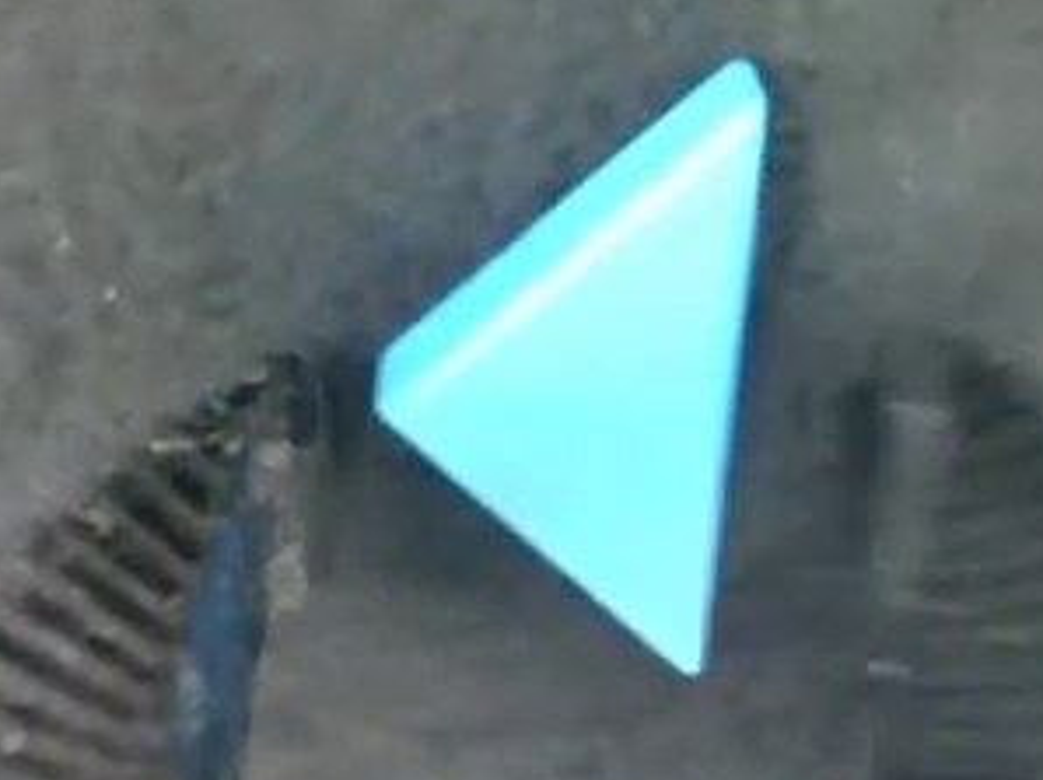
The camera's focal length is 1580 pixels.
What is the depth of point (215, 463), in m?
0.11
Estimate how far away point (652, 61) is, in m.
0.11
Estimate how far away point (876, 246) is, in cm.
11.4
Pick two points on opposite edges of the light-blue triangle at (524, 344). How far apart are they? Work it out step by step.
Actual size ≈ 2.5 cm
Edges: (404, 329), (740, 371)
Size in pixels = √((740 - 404)² + (371 - 329)²) = 339 px
